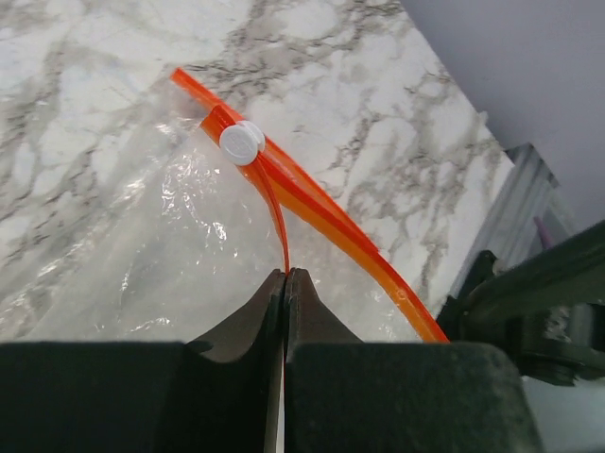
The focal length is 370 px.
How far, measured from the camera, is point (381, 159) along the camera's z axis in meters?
0.41

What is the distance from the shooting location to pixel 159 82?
0.30 m

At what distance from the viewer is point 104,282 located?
26.2cm

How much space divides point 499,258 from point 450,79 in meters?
0.25

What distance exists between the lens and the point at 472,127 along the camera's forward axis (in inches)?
19.75

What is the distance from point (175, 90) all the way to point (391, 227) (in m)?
0.25

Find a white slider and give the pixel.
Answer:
(242, 142)

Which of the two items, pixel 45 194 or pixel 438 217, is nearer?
pixel 45 194

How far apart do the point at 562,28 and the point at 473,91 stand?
127mm

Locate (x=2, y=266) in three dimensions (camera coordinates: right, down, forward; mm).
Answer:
(-194, 22, 234)

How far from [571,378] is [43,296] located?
41.4cm

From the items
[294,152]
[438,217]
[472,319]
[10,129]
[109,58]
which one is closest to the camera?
[10,129]

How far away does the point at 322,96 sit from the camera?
15.04 inches

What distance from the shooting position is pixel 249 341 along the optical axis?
0.253ft

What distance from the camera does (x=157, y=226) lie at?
0.932 ft

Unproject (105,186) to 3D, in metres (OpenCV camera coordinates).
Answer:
(-0.147, -0.033, 0.270)

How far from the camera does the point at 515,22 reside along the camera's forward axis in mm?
444

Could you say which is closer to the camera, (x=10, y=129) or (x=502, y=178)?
(x=10, y=129)
